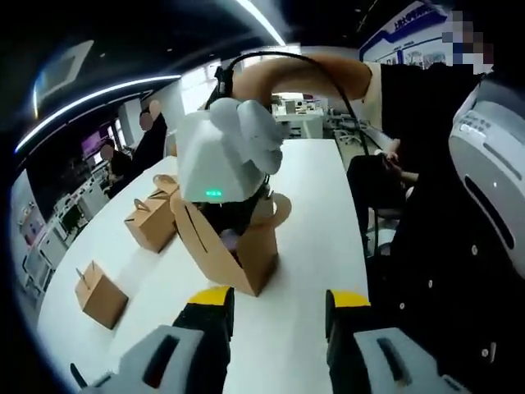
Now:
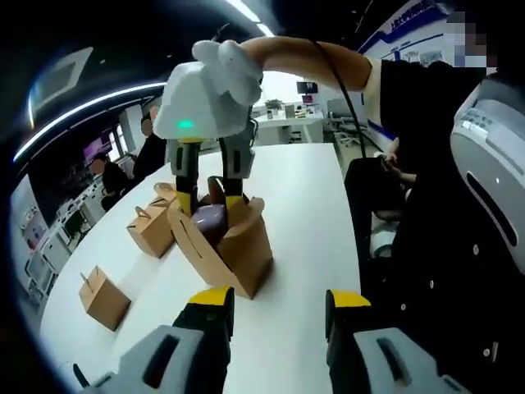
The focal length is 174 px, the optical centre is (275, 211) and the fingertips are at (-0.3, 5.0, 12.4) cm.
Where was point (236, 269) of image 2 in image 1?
[246, 265]
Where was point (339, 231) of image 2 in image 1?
[343, 227]
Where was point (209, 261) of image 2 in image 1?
[215, 256]
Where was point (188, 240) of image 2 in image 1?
[193, 232]
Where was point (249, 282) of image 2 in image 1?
[255, 279]
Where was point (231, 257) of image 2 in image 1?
[242, 253]
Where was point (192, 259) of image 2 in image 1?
[195, 253]
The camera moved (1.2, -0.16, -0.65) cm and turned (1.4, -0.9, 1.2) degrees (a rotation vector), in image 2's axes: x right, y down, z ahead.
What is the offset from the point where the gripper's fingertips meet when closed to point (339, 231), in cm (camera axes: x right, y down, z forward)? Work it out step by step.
Same point in image 1: (343, 227)
Lens distortion: small
With the camera's turn undone = (343, 227) rotated by (-1.4, 0.9, -1.2) degrees = (347, 230)
Disparity in x = 347 − 339 = 8 px, too small to triangulate
Depth ≈ 33.6 cm
Right of the camera ≈ 13.1 cm
Down from the camera ≈ 4.0 cm
Offset = (right, down, depth) − fingertips = (13.1, 4.0, 33.6) − (-0.3, 5.0, 12.4) = (13.4, -1.0, 21.2) cm
Between the fingers? no
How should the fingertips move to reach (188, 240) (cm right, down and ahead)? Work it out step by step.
Same point in image 1: (193, 232)
Lens distortion: small
With the camera's turn undone = (193, 232) rotated by (-1.4, 0.9, -1.2) degrees = (197, 238)
Disparity in x = 197 − 188 = 9 px, too small to triangulate
Depth ≈ 20.0 cm
Right of the camera ≈ -11.1 cm
Down from the camera ≈ 3.7 cm
Offset = (right, down, depth) − fingertips = (-11.1, 3.7, 20.0) − (-0.3, 5.0, 12.4) = (-10.8, -1.3, 7.6) cm
Between the fingers? no
